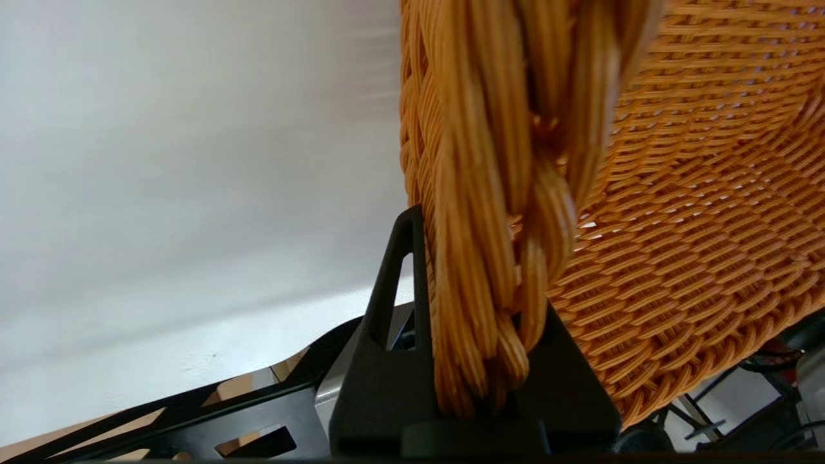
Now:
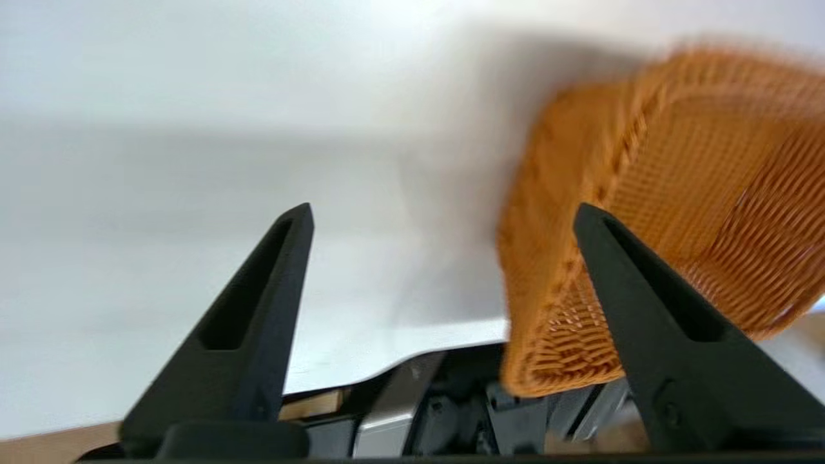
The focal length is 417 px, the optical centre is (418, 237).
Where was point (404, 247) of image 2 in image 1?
[236, 197]
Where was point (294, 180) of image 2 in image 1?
out of view
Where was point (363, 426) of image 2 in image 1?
[317, 396]
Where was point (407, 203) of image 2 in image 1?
[195, 128]
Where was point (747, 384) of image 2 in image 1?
on the gripper
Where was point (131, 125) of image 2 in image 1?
out of view
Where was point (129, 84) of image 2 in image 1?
out of view
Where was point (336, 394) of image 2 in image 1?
[275, 368]
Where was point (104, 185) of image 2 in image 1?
out of view
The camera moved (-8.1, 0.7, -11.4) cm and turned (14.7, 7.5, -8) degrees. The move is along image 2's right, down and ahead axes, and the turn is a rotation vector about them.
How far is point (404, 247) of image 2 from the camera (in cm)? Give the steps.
Match in image 1: (236, 197)
Lens distortion: small
With the camera's turn undone = (236, 197) rotated by (-14.7, -7.5, 8) degrees = (167, 274)
Shift in x = 167 - 404 = -237 px
Pixels from centre = 167 - 418 = -251 px
Depth = (focal length * move right - pixels from centre * move ahead) / shift = (417 * (-8.1) - (-251) * (-11.4)) / (-237) = (-3377.7 - 2861.4) / (-237) = -6239.1 / (-237) = 26.3 cm
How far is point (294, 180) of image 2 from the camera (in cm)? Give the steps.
Match in image 1: out of view, so can't triangulate
Estimated depth: about 21.3 cm
